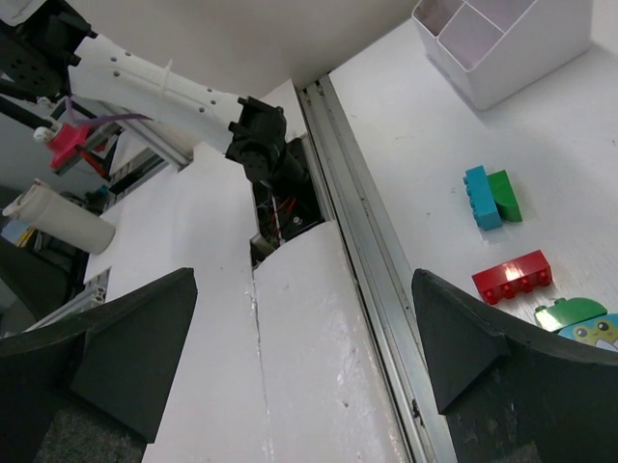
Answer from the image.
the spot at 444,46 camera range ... 18.9 in
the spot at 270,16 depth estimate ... 26.9 in
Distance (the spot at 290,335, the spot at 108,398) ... 15.4 in
